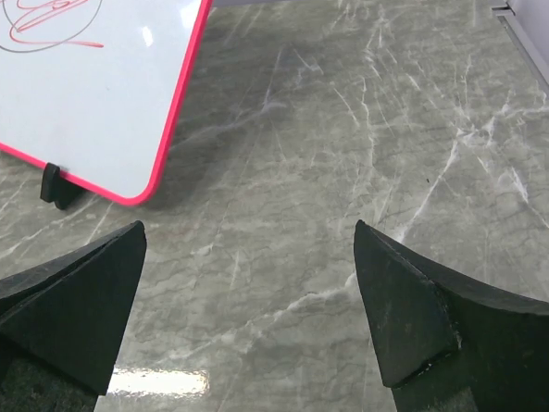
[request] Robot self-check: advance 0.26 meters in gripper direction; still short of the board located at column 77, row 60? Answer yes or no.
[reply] No
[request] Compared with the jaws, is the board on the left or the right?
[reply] Left
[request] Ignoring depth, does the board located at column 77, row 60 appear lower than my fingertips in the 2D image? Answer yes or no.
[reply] No
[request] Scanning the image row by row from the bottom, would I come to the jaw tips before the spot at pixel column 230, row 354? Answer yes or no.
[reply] No
